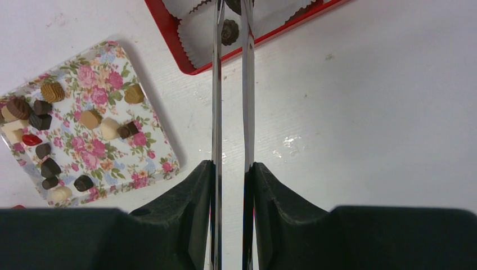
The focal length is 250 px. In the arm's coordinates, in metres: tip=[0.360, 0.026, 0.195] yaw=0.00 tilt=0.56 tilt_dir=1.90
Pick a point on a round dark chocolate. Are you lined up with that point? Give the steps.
Round dark chocolate: pixel (230, 32)
Where the gripper would land: (262, 101)
Gap right in the picture ~ -0.038 m
Gap up in the picture ~ 0.084 m
Picture right, in the arm's axes = (cos(yaw), sin(yaw)) = (cos(0.00), sin(0.00)) = (1.000, 0.000)
Picture up, in the arm's axes = (-sin(yaw), cos(yaw)) = (0.000, 1.000)
Move = gap right * picture right + gap up * picture up = -0.038 * (1.000, 0.000) + 0.084 * (0.000, 1.000) = (-0.038, 0.084) m
New position = tip + move = (0.360, 0.026) + (-0.038, 0.084) = (0.322, 0.110) m
Distance to move = sqrt((-0.038)**2 + 0.084**2) = 0.092 m
Lined up (within 0.02 m)? 0.092 >= 0.02, so no
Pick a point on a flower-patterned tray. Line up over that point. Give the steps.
Flower-patterned tray: pixel (125, 164)
Where the gripper would land: (262, 101)
Gap right in the picture ~ -0.221 m
Gap up in the picture ~ -0.113 m
Picture right, in the arm's axes = (cos(yaw), sin(yaw)) = (cos(0.00), sin(0.00)) = (1.000, 0.000)
Picture up, in the arm's axes = (-sin(yaw), cos(yaw)) = (0.000, 1.000)
Move = gap right * picture right + gap up * picture up = -0.221 * (1.000, 0.000) + (-0.113) * (0.000, 1.000) = (-0.221, -0.113) m
New position = tip + move = (0.360, 0.026) + (-0.221, -0.113) = (0.139, -0.087) m
Distance to move = sqrt((-0.221)**2 + (-0.113)**2) = 0.248 m
Already lined up (within 0.02 m)? 0.248 >= 0.02, so no
